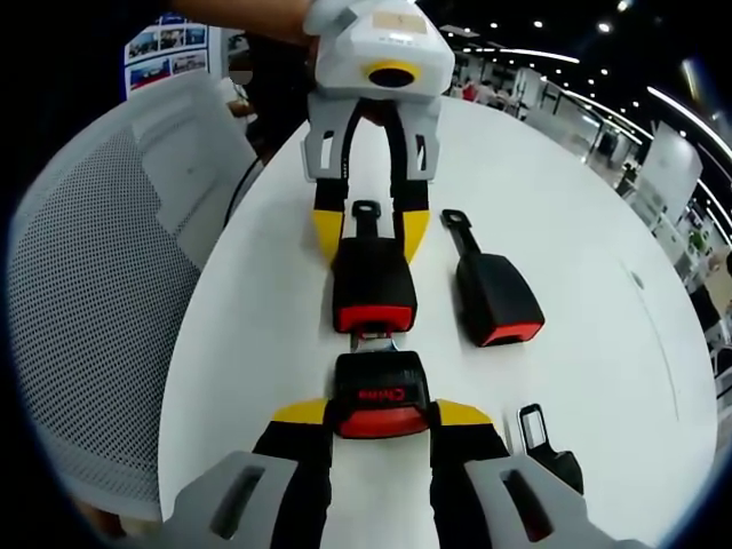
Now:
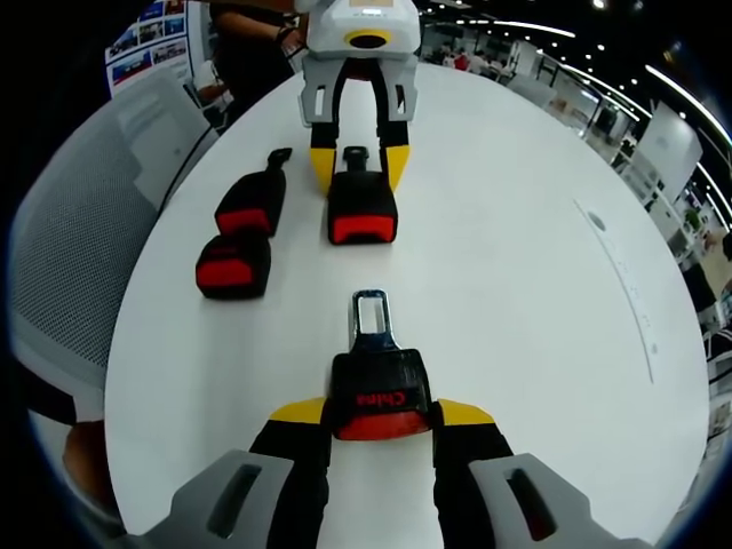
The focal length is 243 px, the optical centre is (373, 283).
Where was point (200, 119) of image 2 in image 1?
[242, 141]
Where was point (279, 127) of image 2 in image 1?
hidden
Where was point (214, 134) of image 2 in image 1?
[258, 162]
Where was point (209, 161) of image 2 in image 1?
[261, 199]
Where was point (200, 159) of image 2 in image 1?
[246, 193]
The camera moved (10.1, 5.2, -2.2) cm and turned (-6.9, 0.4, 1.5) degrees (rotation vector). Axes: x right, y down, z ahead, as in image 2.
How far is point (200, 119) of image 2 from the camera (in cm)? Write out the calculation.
In image 1: (242, 141)
Lens distortion: too large to triangulate
Depth by eye ~ 26.5 cm
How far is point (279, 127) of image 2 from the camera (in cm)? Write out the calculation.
In image 1: hidden, so can't triangulate
Depth by eye ~ 31.1 cm
